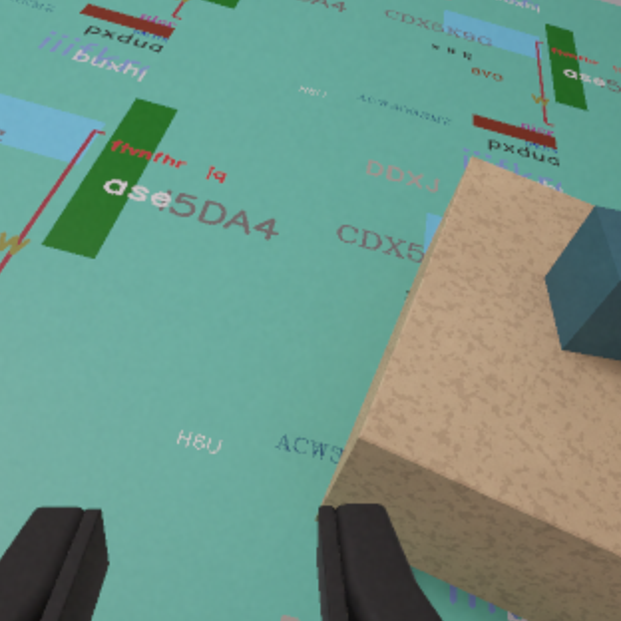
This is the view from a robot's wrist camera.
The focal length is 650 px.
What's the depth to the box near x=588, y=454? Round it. roughly 24 cm
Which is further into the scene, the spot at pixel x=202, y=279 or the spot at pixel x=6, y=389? the spot at pixel x=202, y=279
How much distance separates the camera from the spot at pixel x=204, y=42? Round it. roughly 51 cm
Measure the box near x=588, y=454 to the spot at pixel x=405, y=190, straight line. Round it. roughly 25 cm
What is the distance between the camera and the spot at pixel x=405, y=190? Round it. roughly 44 cm
